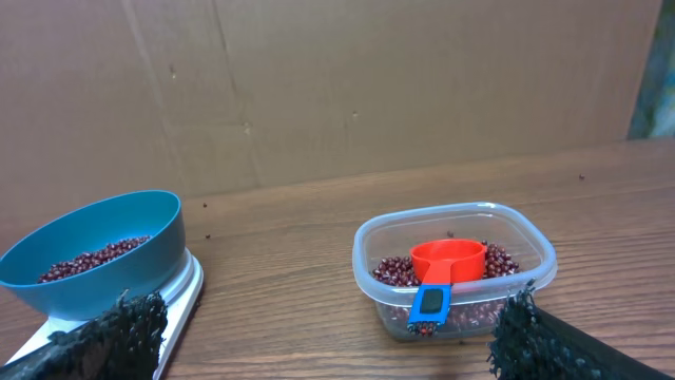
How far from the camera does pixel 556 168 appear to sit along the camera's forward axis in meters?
0.538

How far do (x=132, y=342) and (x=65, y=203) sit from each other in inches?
29.93

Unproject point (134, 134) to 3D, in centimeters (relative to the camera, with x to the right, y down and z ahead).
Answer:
(-35.7, -9.6, 60.6)

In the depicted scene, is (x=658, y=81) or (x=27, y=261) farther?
(x=658, y=81)

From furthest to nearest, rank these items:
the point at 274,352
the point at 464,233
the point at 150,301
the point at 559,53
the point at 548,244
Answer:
the point at 559,53
the point at 464,233
the point at 274,352
the point at 548,244
the point at 150,301

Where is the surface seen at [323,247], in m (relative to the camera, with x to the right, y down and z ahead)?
(-0.015, 0.075, 0.438)

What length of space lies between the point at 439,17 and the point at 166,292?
0.521 metres

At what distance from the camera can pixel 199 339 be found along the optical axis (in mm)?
332

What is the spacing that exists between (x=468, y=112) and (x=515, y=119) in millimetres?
82

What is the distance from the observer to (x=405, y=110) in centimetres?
57.9

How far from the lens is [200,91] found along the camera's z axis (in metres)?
0.573

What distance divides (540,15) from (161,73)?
60.3cm

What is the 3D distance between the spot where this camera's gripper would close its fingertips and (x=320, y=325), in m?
0.249

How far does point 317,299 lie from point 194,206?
1.175ft

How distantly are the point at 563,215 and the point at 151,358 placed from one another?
0.472 m

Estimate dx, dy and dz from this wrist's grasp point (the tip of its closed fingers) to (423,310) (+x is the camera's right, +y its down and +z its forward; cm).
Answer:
(5.4, 4.0, 11.3)

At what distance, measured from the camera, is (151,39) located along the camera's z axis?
539 millimetres

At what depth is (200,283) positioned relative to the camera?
388 millimetres

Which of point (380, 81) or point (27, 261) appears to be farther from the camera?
point (380, 81)

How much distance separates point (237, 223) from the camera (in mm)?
532

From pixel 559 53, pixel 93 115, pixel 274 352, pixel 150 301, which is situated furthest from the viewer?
pixel 93 115

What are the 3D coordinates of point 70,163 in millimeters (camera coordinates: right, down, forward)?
(-493, -47, 632)

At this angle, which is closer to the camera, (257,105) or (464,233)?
(464,233)

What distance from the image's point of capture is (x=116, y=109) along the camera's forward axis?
23.12 inches

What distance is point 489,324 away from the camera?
0.272 m

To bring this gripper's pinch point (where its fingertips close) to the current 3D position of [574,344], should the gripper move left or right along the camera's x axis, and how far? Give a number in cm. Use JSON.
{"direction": "right", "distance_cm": 4.8}

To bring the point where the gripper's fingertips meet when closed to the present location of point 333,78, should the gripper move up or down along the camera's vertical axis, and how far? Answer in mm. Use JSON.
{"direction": "up", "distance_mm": 214}
